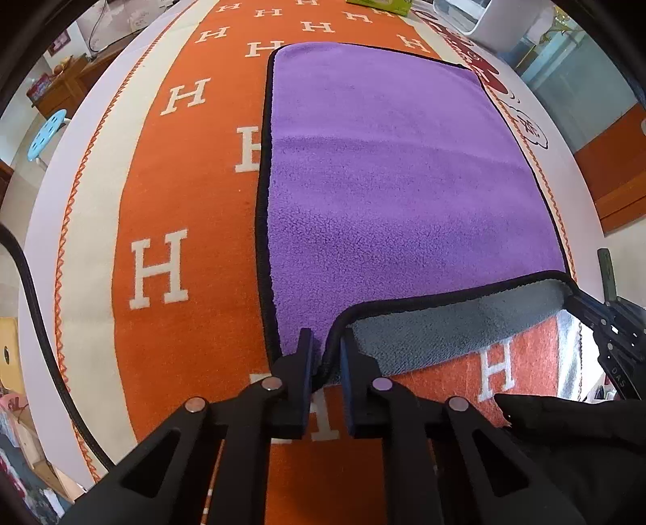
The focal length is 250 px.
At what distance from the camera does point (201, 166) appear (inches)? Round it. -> 6
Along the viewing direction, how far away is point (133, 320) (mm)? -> 124
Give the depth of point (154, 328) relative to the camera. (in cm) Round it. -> 12
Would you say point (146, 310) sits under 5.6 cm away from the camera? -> nope
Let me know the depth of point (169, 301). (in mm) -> 130
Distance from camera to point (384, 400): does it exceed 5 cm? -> yep
